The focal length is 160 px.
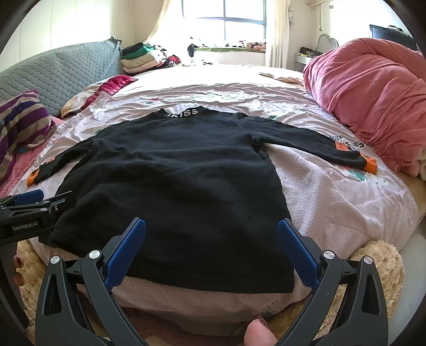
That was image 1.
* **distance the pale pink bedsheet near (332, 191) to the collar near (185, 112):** 43 cm
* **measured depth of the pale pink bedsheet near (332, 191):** 20 cm
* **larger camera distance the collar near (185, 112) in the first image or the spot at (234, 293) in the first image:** the collar near (185, 112) in the first image
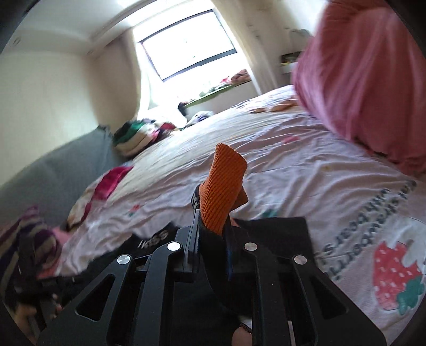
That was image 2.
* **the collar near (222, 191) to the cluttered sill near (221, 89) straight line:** 289 cm
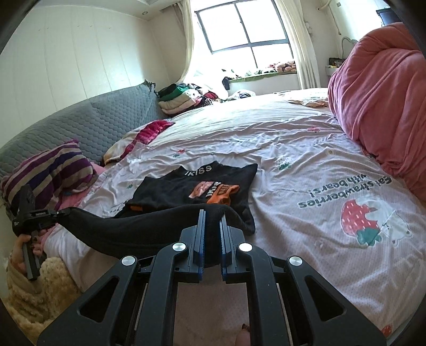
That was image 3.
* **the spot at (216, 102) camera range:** 226 cm
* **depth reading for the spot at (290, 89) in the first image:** 70 cm
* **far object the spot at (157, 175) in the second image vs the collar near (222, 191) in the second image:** the spot at (157, 175) in the second image
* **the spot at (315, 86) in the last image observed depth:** 215 cm
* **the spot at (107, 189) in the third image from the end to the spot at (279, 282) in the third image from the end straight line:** 29 cm
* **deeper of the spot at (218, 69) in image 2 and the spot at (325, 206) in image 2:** the spot at (218, 69) in image 2
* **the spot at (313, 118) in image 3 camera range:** 63 cm
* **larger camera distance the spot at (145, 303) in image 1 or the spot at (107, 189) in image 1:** the spot at (107, 189) in image 1
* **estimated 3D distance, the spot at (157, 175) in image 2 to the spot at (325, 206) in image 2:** 73 cm
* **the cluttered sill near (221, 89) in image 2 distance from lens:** 257 cm
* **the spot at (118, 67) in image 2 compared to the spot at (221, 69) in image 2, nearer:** the spot at (118, 67) in image 2
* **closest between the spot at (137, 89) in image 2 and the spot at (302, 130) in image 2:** the spot at (302, 130) in image 2
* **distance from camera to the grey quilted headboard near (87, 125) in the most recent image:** 101 cm
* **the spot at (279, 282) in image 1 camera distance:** 15 cm
